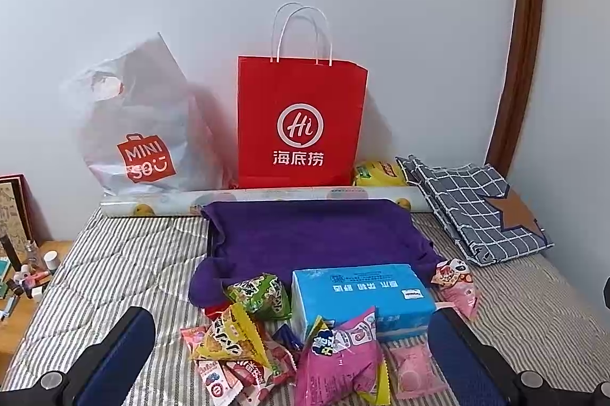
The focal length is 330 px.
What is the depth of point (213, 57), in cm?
58.6
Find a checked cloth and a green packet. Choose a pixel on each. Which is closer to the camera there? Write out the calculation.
Checked cloth: at (474, 209), depth ≈ 61.1 cm
Green packet: at (260, 297), depth ≈ 34.3 cm
Depths: 34.3 < 61.1
Closer: green packet
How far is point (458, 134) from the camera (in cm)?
76.0
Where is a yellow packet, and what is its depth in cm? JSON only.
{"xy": [234, 334], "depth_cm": 27.3}
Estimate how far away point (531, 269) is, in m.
0.494
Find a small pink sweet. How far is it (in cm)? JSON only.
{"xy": [410, 370], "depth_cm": 29.8}
